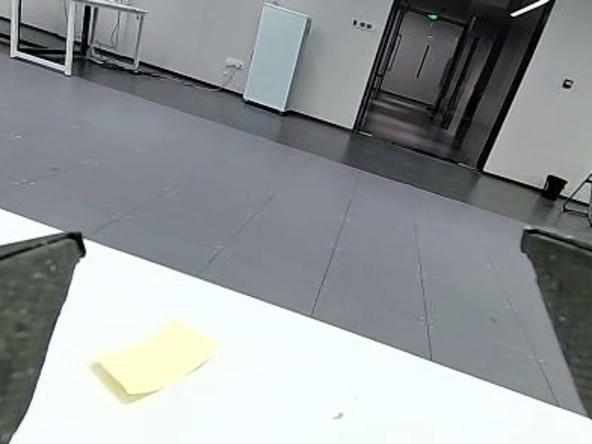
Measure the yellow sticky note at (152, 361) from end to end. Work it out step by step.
Physical size ~ 8.5 cm
Endpoints: (115, 379), (206, 337)
Size in pixels = sqrt((206 - 115)**2 + (379 - 337)**2) = 100 px
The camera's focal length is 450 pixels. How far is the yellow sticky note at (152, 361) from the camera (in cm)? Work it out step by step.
Depth = focal length * physical size / size in pixels = 450 * 8.5 / 100 = 38.2 cm
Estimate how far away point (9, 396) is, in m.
0.075
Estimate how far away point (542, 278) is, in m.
0.090
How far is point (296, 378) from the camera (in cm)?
41.1
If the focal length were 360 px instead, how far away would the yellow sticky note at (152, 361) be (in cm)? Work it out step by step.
Depth = focal length * physical size / size in pixels = 360 * 8.5 / 100 = 30.6 cm
